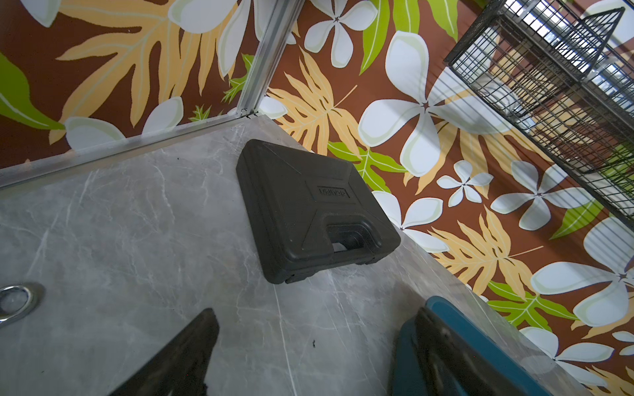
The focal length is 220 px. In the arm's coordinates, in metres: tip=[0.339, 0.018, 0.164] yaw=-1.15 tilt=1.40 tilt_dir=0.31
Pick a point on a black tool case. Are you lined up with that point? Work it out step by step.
Black tool case: at (313, 209)
Spot straight below the gripper: below the picture
Offset right in the picture: about 0.048 m
Offset up in the picture: about 0.170 m
Picture right, in the arm's axes = (cos(yaw), sin(yaw)) = (cos(-1.15), sin(-1.15)) = (0.408, -0.913)
Picture up, in the arm's axes = (-sin(yaw), cos(yaw)) = (0.913, 0.408)
Move = offset right * picture right + offset up * picture up = 0.048 * (0.408, -0.913) + 0.170 * (0.913, 0.408) = (0.175, 0.026) m
Goal = tip + move = (0.339, 0.018) + (0.175, 0.026) = (0.514, 0.044) m
Distance to move = sqrt(0.175^2 + 0.026^2) = 0.177 m
Lined up (within 0.02 m)? 0.177 >= 0.02, so no
